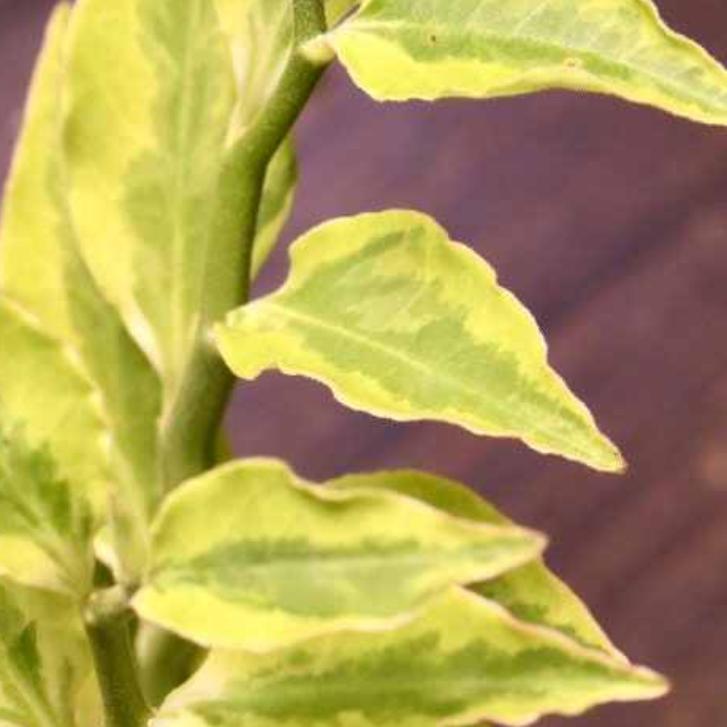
depth of the leaf at x=151, y=102 (inches) = 23.0
more distant: the spot at x=582, y=176 or the spot at x=415, y=2 = spot at x=582, y=176
closer to camera (the spot at x=629, y=388 vs the green and cream leaf at x=412, y=334) = green and cream leaf at x=412, y=334
